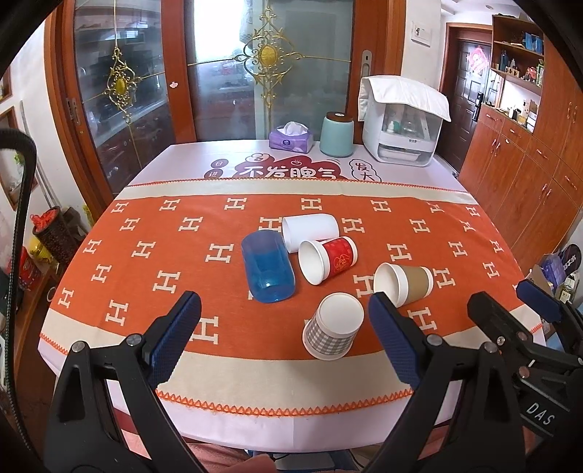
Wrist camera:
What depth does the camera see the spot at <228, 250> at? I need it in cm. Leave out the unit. 41.5
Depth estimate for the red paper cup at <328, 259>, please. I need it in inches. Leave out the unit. 12.9
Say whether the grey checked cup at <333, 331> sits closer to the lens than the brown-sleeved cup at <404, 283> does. Yes.
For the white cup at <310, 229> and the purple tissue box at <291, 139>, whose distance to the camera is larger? purple tissue box
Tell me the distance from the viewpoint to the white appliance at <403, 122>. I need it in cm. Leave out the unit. 61.5
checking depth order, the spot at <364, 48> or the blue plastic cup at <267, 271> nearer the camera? blue plastic cup at <267, 271>
